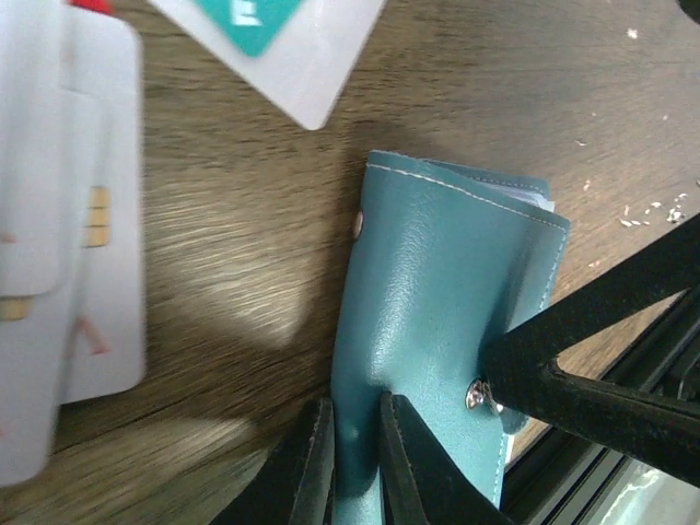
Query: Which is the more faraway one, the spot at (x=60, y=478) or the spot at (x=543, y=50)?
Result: the spot at (x=543, y=50)
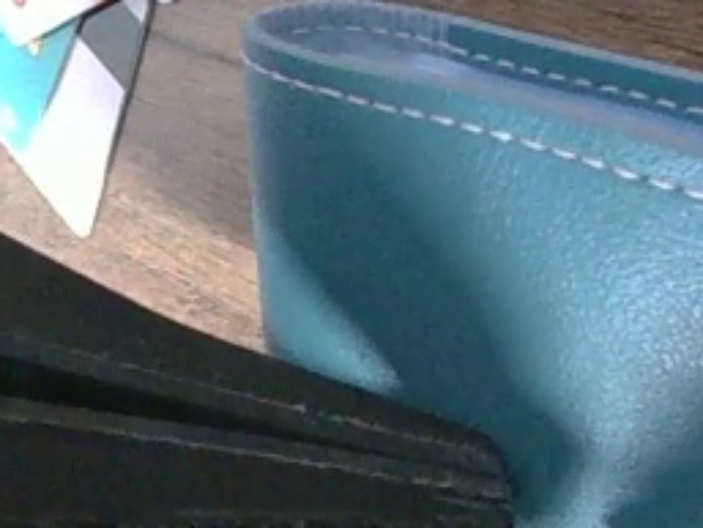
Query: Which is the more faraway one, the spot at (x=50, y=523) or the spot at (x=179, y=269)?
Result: the spot at (x=179, y=269)
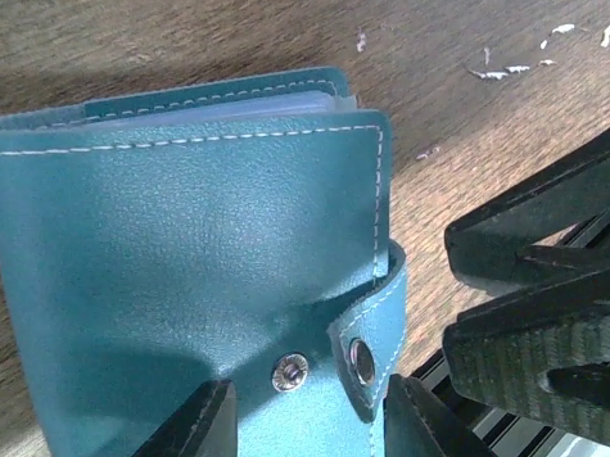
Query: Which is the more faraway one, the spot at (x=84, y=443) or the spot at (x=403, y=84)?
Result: the spot at (x=403, y=84)
